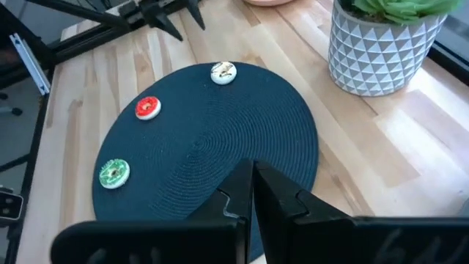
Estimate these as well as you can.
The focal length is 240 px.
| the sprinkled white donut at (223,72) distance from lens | 44.3 cm |
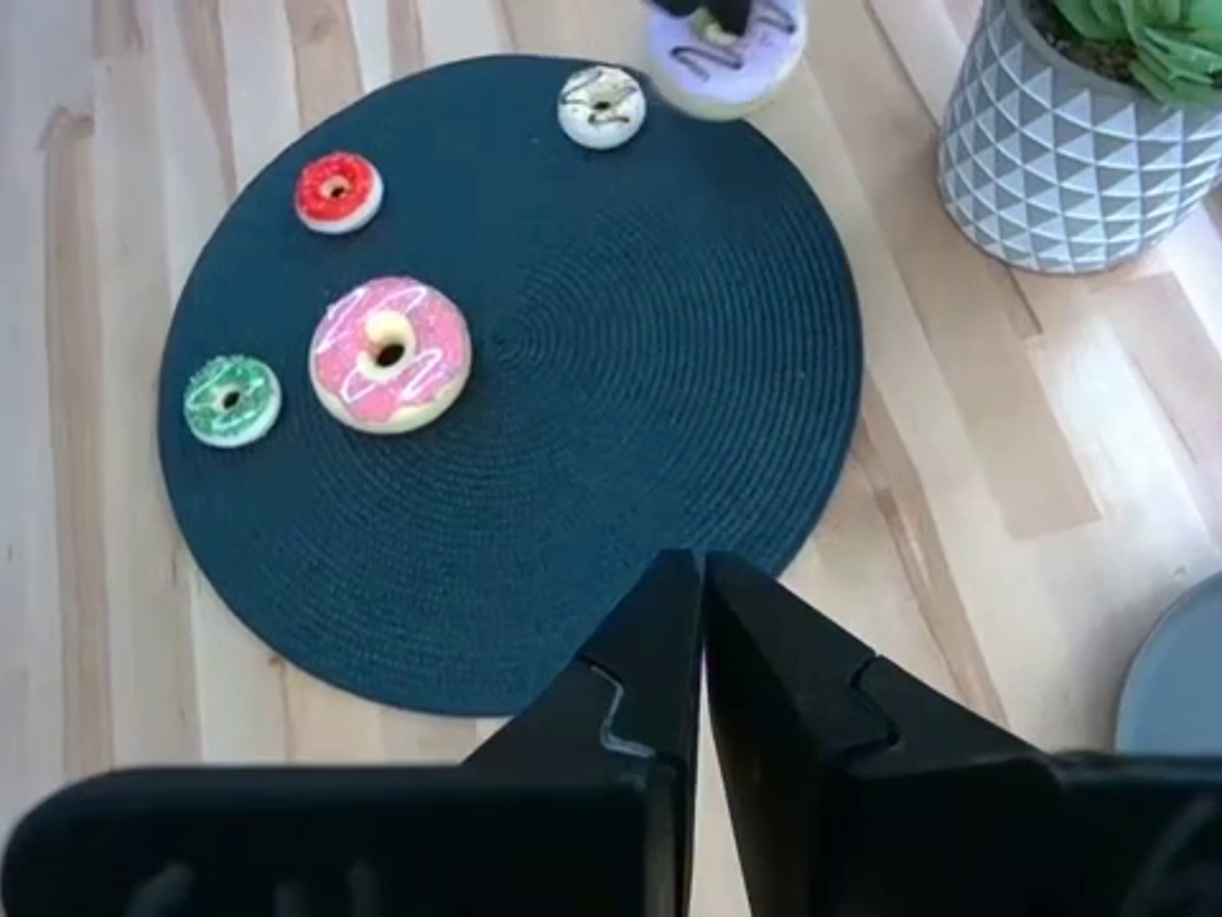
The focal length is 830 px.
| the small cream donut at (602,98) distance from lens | 46.7 cm |
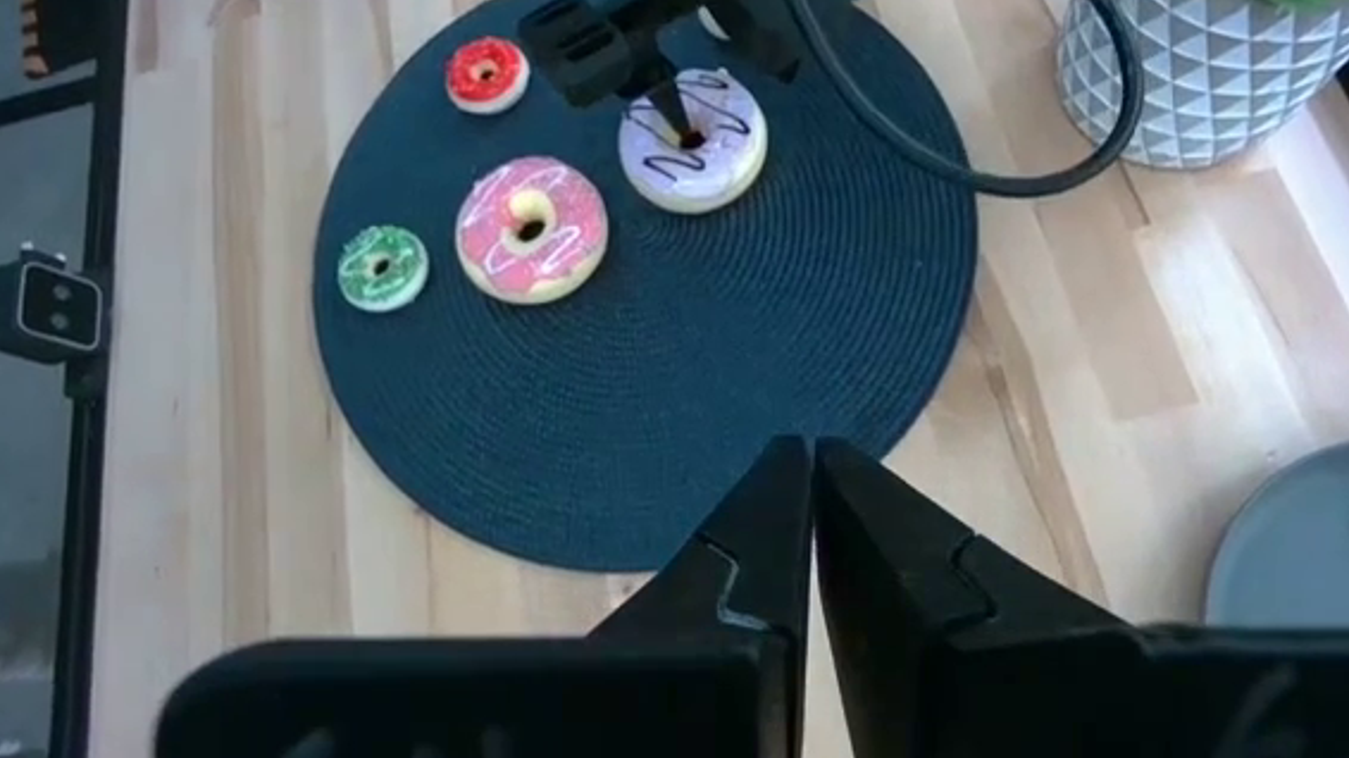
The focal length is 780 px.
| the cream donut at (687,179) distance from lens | 41.3 cm |
